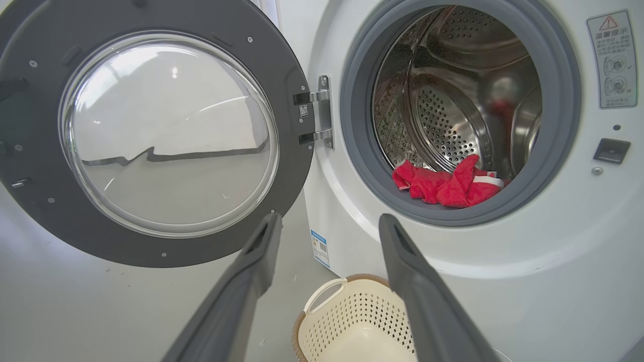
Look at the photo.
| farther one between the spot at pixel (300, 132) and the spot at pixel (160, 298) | the spot at pixel (160, 298) |
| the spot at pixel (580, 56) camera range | 20.6 centimetres |
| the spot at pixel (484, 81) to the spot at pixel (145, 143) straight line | 68.2 centimetres |
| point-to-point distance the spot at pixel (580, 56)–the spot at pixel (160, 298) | 90.8 centimetres |
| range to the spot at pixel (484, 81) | 56.1 centimetres |
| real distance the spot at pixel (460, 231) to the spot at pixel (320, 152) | 29.5 centimetres |
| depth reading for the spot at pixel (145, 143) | 31.8 centimetres |
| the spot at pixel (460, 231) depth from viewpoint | 36.1 centimetres |
